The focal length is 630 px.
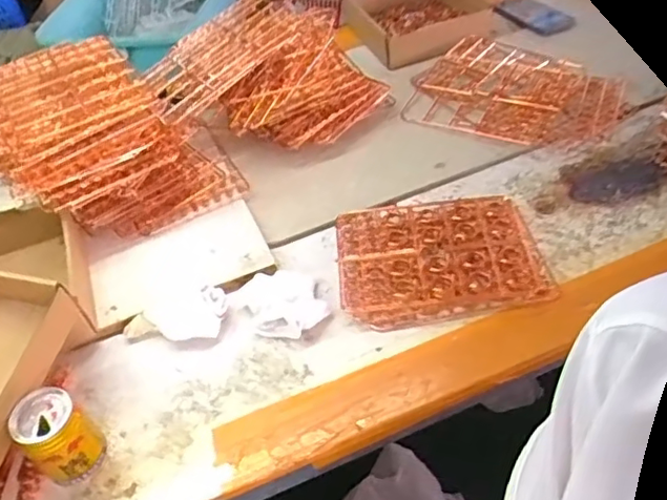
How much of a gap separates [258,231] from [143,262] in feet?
0.521

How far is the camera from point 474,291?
72.2 cm

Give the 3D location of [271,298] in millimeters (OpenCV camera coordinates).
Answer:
(-73, 57, 740)

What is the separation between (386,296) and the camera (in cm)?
71.8

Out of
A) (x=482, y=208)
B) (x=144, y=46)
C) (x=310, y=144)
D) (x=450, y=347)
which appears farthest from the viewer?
(x=144, y=46)

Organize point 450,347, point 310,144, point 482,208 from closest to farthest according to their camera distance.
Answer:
point 450,347 < point 482,208 < point 310,144

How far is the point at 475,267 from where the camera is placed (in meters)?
0.737

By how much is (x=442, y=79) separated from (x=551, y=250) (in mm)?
355

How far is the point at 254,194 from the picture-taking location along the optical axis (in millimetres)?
867

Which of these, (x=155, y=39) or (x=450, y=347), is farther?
(x=155, y=39)

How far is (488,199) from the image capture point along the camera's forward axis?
0.816 metres

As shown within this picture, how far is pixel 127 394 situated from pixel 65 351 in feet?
0.324

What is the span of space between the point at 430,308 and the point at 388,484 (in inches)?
21.74

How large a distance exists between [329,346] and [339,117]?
0.356m

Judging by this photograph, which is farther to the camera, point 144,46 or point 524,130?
point 144,46

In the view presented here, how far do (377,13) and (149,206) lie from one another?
52.9 centimetres

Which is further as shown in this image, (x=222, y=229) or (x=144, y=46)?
(x=144, y=46)

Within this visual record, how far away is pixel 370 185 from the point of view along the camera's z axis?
875 mm

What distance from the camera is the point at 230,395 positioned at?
686mm

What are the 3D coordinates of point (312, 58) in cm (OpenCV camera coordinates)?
(-2.9, -26.5, 87.1)

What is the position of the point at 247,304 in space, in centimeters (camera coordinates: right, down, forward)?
(-10.3, 6.5, 75.5)

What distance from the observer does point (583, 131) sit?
0.878 meters

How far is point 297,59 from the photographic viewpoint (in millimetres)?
894
